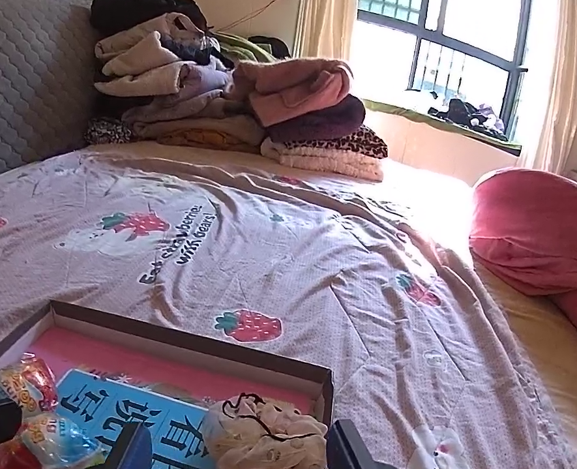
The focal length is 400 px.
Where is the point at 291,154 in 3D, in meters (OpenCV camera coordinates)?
(0.011, -0.239, 1.176)

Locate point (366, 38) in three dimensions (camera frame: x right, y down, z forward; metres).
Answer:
(0.676, -1.662, 3.033)

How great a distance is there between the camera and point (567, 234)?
626 millimetres

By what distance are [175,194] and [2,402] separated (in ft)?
2.166

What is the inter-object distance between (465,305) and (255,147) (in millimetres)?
874

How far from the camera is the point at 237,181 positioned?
86.0 cm

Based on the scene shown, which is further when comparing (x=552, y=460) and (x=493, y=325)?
(x=493, y=325)

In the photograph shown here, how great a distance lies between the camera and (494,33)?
2848mm

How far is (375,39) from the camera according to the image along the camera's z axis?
3030 millimetres

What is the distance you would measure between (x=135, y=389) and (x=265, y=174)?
0.704 m

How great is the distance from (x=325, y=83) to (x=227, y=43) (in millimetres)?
822

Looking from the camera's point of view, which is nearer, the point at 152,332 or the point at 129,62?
the point at 152,332

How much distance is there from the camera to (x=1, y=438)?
0.115m

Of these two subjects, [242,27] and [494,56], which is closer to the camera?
[242,27]

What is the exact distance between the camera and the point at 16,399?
0.726ft

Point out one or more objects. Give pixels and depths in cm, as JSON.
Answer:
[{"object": "shallow cardboard box", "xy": [315, 373], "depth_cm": 34.5}, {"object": "crumpled white cloth", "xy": [269, 435], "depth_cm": 22.9}]

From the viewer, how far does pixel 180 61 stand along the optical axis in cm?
121.7

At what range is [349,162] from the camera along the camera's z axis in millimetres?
1201
